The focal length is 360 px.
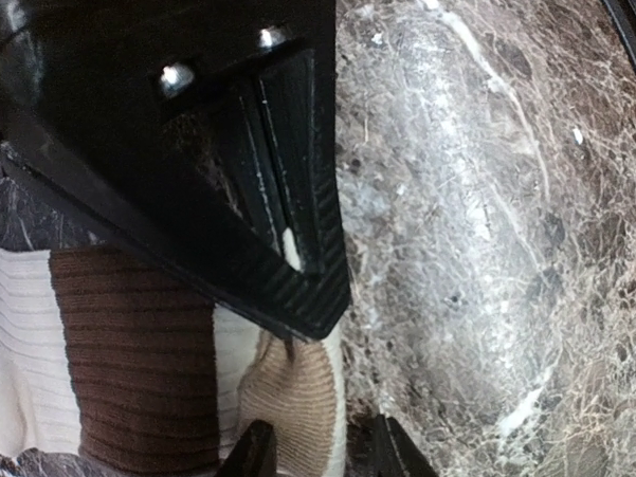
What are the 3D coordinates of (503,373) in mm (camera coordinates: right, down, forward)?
(56, 41, 94)

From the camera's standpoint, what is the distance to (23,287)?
109 millimetres

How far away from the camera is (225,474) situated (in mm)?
64

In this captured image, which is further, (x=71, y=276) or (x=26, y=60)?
(x=71, y=276)

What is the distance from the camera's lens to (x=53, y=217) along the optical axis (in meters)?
0.108

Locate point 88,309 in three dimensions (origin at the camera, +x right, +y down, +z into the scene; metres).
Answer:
(-0.074, 0.023, 0.100)

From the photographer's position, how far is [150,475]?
86 mm

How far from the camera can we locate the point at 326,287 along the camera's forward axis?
8.0cm

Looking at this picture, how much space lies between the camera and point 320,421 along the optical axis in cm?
8.6

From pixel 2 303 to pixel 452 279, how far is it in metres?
0.171

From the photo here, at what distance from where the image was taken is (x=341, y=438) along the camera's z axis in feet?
0.288

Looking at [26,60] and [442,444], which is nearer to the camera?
[26,60]

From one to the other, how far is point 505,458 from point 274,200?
0.357 feet

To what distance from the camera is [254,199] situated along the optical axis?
0.081 m

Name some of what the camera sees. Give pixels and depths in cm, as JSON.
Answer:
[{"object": "cream-beige sock", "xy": [134, 379], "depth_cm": 9.5}]

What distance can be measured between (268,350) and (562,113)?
0.116 m

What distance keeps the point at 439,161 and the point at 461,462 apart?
3.71 inches
